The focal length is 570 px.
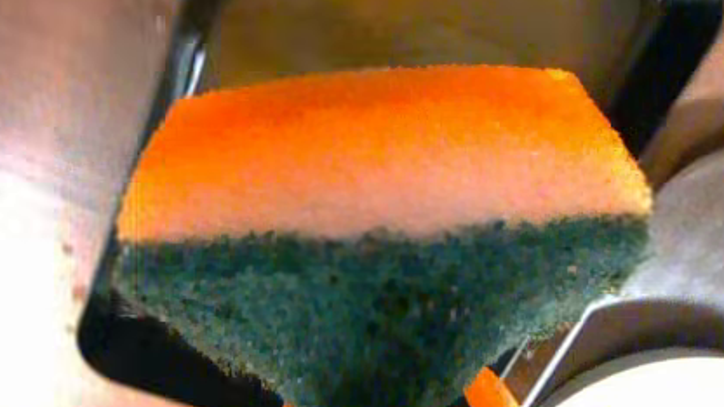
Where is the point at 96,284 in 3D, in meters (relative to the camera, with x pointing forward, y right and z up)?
(0.291, -0.132, -0.040)

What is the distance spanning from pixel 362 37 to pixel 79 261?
18.2 cm

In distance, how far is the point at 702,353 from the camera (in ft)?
1.00

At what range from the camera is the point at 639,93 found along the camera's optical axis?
247mm

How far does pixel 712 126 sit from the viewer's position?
0.841ft

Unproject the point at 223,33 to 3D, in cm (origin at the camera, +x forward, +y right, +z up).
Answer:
(24.3, -5.9, 7.3)

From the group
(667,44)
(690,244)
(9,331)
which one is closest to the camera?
(667,44)

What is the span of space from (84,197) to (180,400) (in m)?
0.11

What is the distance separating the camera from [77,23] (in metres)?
0.24

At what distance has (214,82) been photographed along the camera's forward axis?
25.1 cm

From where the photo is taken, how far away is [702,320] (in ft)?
0.98

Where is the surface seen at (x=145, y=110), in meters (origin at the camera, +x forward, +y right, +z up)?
(0.260, -0.098, 0.043)

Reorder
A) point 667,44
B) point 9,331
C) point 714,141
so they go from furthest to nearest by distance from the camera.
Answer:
point 9,331, point 714,141, point 667,44

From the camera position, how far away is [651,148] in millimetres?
261

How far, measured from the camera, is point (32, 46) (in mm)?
250

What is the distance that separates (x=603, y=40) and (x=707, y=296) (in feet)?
0.50

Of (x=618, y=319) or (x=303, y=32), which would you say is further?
(x=618, y=319)

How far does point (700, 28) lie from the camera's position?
0.24 metres

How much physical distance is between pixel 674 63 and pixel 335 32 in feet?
0.50

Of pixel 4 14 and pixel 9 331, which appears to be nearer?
pixel 4 14

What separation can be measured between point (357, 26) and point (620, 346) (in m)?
0.22
